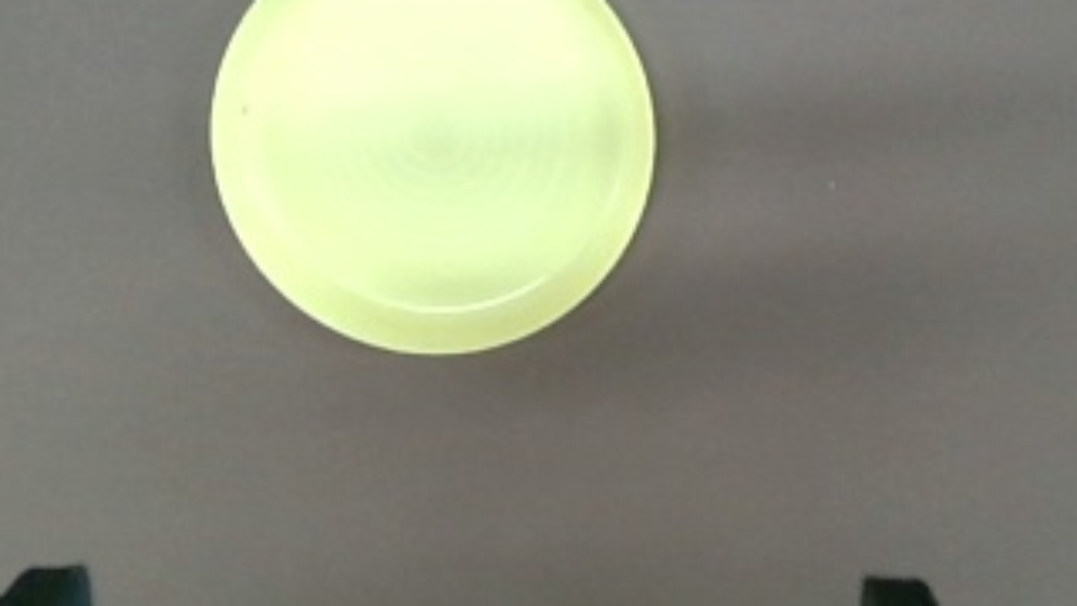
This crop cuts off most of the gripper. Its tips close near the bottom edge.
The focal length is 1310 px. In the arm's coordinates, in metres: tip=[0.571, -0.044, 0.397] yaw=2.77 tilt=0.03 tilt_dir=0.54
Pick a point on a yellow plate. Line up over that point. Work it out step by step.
Yellow plate: pixel (435, 109)
Spot straight below the gripper: (556, 140)
Gap right in the picture ≈ -0.050 m
Gap up in the picture ≈ 0.014 m
Picture right, in the arm's axes = (cos(yaw), sin(yaw)) = (cos(2.77), sin(2.77)) = (-0.932, 0.363)
Picture up, in the arm's axes = (-sin(yaw), cos(yaw)) = (-0.363, -0.932)
Move = gap right · picture right + gap up · picture up = -0.050 · (-0.932, 0.363) + 0.014 · (-0.363, -0.932) = (0.042, -0.031) m
New position = tip + move = (0.571, -0.044) + (0.042, -0.031) = (0.613, -0.075) m
Distance to move = √(0.042² + (-0.031)²) = 0.052 m
Already lined up (within 0.02 m)? 0.052 ≥ 0.02, so no
